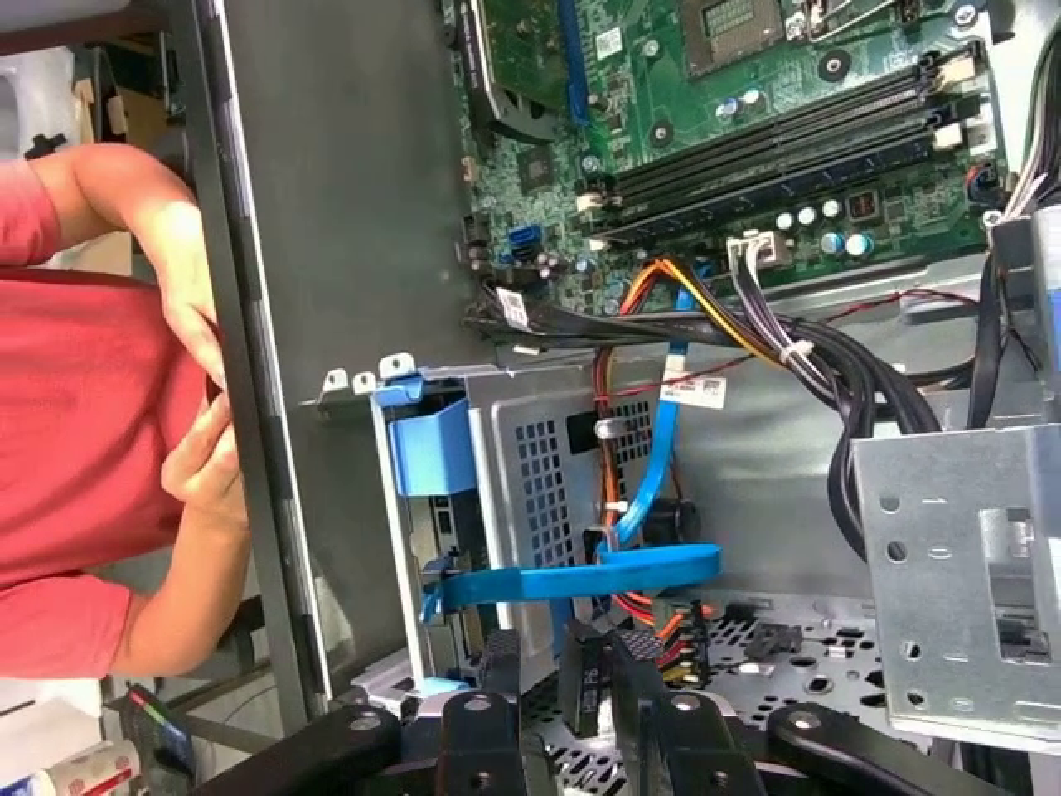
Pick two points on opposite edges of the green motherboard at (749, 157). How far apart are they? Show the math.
Physical size: about 25.3 cm
Edge pixels: (465, 157), (1003, 157)
Size in the image = 1003 - 465 = 538 px
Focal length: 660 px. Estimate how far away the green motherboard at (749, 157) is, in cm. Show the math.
Depth = focal length * physical size / size in the image = 660 * 25.3 / 538 = 31.0 cm
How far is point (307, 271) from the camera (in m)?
0.270
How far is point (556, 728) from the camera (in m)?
0.213
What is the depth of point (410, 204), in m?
0.337
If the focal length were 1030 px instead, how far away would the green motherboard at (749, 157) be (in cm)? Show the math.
Depth = focal length * physical size / size in the image = 1030 * 25.3 / 538 = 48.4 cm
